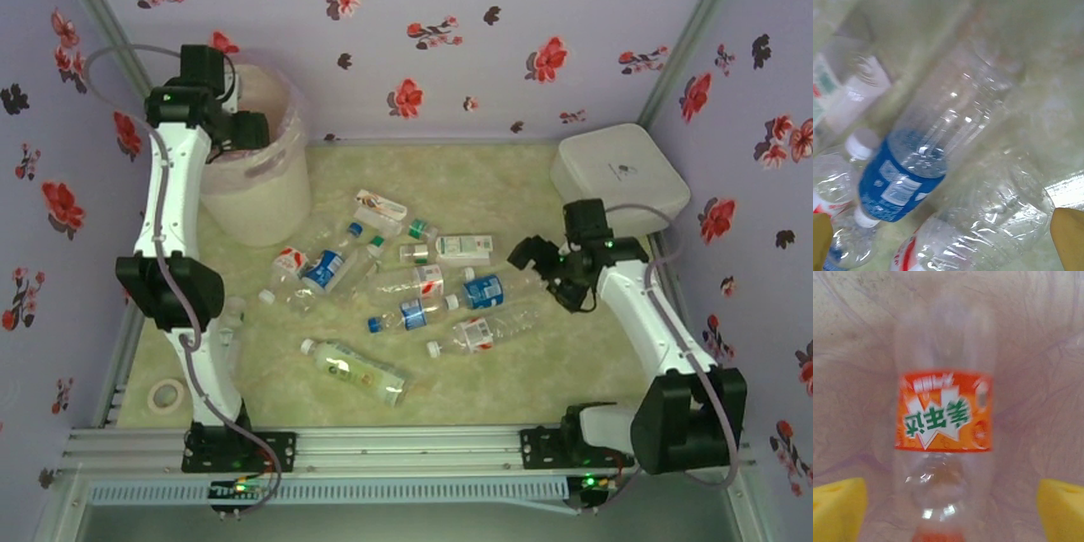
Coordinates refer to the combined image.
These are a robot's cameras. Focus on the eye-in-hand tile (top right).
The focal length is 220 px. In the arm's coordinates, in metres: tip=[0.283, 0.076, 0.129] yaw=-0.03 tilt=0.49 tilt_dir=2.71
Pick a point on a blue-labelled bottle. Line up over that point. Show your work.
Blue-labelled bottle: at (904, 180)
Where the gripper would land: (999, 145)
Offset right in the image ~ -0.059 m
Offset up in the image ~ -0.018 m
Image right, in the arm's axes = (cos(yaw), sin(yaw)) = (cos(-0.03), sin(-0.03)) = (1.000, -0.030)
Image up, in the arm's axes = (-sin(yaw), cos(yaw)) = (0.030, 1.000)
Move = offset right * image right + offset up * image up = -0.059 * (1.000, -0.030) + (-0.018) * (0.030, 1.000) = (-0.060, -0.016) m
Goal = tip + move = (0.283, 0.076) + (-0.060, -0.016) = (0.223, 0.060) m
Distance to move = sqrt((-0.060)**2 + (-0.016)**2) = 0.062 m
Lined up to begin with (within 0.02 m)? 0.062 >= 0.02, so no
